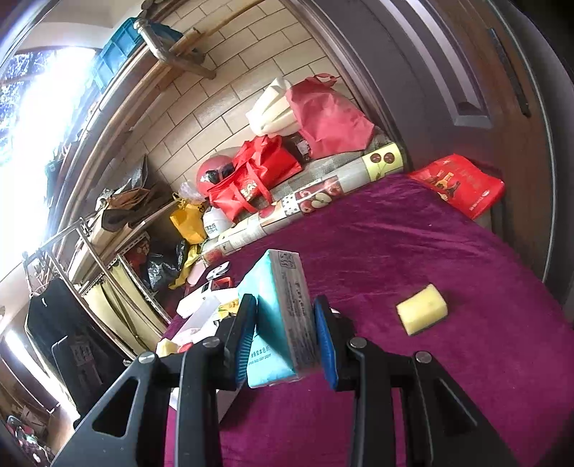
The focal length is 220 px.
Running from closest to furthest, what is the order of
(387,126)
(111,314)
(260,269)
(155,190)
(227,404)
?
1. (260,269)
2. (227,404)
3. (387,126)
4. (155,190)
5. (111,314)

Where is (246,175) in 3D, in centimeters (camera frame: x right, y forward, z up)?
(-15.5, 85.8, 27.5)

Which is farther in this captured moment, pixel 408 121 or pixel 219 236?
pixel 219 236

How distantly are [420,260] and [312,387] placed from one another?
0.257 m

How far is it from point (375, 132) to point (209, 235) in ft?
3.028

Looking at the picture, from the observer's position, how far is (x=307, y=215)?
0.768 metres

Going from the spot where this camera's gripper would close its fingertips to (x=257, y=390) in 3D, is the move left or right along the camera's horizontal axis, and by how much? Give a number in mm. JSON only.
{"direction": "left", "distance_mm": 43}

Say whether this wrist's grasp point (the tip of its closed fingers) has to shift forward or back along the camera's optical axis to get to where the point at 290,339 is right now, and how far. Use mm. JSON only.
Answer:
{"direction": "back", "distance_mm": 38}

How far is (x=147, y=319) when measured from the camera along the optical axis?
3.180 feet

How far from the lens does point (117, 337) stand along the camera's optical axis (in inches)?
30.69

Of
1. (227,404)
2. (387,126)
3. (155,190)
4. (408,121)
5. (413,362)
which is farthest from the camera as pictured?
(155,190)

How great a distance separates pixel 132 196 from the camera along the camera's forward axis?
1.013 meters

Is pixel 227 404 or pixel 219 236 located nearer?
pixel 227 404

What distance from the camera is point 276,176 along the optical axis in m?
0.849

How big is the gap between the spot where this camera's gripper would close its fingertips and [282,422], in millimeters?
211

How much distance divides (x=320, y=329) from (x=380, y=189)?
2.046ft

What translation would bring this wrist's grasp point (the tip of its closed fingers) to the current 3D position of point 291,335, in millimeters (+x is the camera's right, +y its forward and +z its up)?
(2, -36, -4)

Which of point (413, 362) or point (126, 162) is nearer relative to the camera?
point (413, 362)

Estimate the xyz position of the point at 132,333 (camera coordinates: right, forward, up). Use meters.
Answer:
(-1.203, 1.331, -0.708)

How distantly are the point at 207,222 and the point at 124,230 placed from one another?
44.3 cm

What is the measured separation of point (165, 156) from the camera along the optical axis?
1.185 m

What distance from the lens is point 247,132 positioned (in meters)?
1.081

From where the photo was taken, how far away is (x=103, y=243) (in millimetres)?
847

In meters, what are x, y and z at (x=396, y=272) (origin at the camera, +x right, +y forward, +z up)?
(0.187, 0.334, -0.048)

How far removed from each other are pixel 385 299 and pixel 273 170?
0.670 m

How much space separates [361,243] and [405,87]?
632 millimetres

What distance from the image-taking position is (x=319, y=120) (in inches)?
28.05
